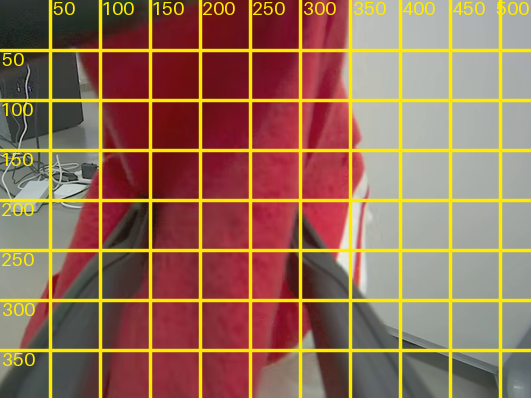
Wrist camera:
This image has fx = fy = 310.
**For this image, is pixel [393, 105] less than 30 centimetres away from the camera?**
nope

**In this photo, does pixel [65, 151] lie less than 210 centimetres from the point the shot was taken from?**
yep

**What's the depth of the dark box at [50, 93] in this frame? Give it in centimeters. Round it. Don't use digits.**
one hundred sixty-one centimetres

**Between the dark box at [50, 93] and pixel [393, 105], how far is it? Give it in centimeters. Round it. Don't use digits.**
one hundred eighty-eight centimetres

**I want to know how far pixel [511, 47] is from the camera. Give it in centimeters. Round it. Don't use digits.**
forty-five centimetres

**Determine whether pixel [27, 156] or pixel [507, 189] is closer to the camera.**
pixel [507, 189]

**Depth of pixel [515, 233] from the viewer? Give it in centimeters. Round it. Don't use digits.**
fifty-four centimetres

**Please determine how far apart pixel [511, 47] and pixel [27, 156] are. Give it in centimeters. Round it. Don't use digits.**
one hundred seventy-four centimetres

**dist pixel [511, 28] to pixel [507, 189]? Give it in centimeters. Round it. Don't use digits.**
twenty-three centimetres

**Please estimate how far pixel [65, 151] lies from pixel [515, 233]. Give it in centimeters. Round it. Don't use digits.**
one hundred eighty-one centimetres

